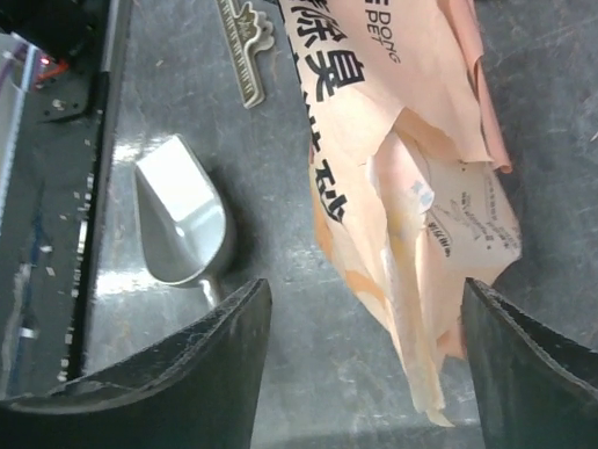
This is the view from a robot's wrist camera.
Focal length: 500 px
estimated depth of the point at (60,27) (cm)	55.6
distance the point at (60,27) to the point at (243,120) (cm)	23.8
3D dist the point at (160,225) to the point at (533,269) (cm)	30.9
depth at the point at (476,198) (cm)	22.7
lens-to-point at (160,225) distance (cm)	45.4
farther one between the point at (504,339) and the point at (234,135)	point at (234,135)
